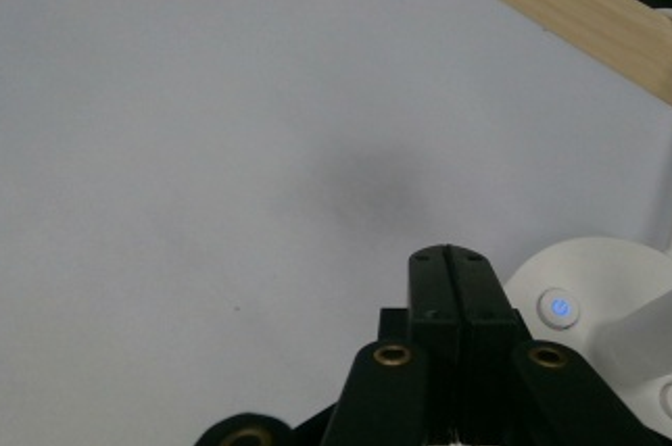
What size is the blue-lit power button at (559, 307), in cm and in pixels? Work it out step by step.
Real size: about 1.6 cm
Edge pixels: (559, 288), (559, 328)
Apparent size = 328 - 288 = 40 px
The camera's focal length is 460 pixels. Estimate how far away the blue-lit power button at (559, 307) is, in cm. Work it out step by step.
Distance = focal length * real size / apparent size = 460 * 1.6 / 40 = 18.4 cm
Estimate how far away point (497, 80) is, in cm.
26.4
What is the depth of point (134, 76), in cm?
26.4
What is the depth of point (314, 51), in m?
0.27
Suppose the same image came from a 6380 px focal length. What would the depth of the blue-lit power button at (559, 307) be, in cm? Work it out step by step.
Distance = focal length * real size / apparent size = 6380 * 1.6 / 40 = 255.2 cm
